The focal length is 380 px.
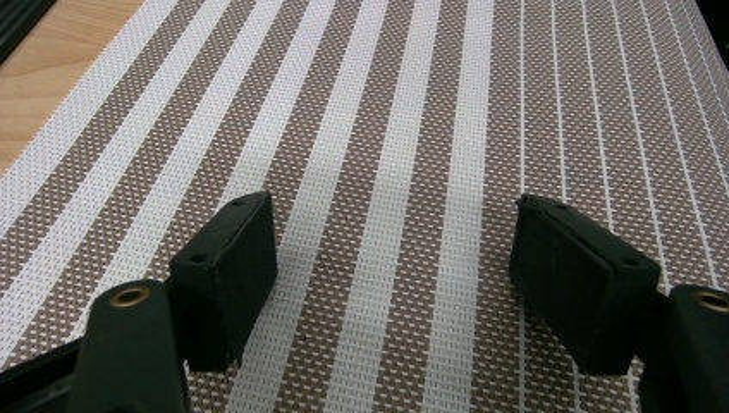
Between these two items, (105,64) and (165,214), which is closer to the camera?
(165,214)

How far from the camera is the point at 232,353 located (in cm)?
6.8

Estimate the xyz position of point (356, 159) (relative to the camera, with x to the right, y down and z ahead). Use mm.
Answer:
(-2, -16, 124)

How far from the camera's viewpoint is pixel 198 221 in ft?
0.367

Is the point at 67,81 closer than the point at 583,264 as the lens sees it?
No

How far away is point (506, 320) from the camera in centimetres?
9.9

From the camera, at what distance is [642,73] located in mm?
145

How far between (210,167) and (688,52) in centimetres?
19.3

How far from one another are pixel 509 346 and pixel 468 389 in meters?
0.016

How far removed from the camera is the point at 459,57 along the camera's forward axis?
5.85 inches

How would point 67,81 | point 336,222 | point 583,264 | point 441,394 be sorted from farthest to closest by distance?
point 67,81
point 336,222
point 441,394
point 583,264

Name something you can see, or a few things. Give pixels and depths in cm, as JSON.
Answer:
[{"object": "striped placemat", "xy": [413, 110], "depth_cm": 13.5}]

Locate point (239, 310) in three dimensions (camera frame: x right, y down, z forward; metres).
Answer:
(-0.024, 0.020, 0.072)

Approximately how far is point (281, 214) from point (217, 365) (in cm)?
5.3

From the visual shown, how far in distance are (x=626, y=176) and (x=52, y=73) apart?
21.0cm

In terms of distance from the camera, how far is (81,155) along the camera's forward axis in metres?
0.123

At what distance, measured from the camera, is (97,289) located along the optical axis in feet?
0.331

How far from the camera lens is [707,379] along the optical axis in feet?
0.151
